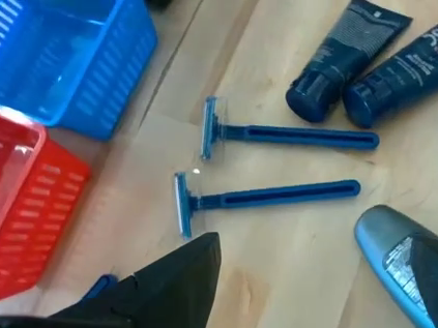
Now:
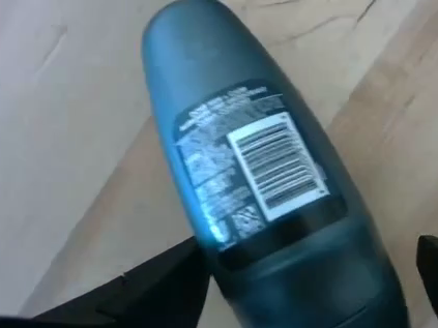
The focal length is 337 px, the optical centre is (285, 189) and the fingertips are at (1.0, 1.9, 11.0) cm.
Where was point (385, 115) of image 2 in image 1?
out of view
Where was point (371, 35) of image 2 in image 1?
out of view
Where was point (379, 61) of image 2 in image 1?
out of view
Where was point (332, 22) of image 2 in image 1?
[432, 192]
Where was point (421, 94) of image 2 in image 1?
out of view
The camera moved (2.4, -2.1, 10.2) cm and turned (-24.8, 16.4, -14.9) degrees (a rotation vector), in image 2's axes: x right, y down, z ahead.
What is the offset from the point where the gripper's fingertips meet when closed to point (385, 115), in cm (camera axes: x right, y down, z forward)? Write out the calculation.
In image 1: out of view, so can't triangulate
Depth by eye ≈ 10.5 cm
Right of the camera = (x − centre x) × depth / focal length = (385 − 285) × 10.5 / 337 = 3.1 cm
Down from the camera = (y − centre y) × depth / focal length = (115 − 189) × 10.5 / 337 = -2.3 cm
Offset = (right, down, depth) − fingertips = (3.1, -2.3, 10.5) − (1.0, 1.9, 11.0) = (2.1, -4.2, -0.5) cm
Between the fingers? no
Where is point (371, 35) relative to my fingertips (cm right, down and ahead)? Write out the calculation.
In image 1: out of view, so can't triangulate
Depth by eye ≈ 9.9 cm
Right of the camera = (x − centre x) × depth / focal length = (371 − 285) × 9.9 / 337 = 2.5 cm
Down from the camera = (y − centre y) × depth / focal length = (35 − 189) × 9.9 / 337 = -4.5 cm
Offset = (right, down, depth) − fingertips = (2.5, -4.5, 9.9) − (1.0, 1.9, 11.0) = (1.5, -6.4, -1.1) cm
Between the fingers? no
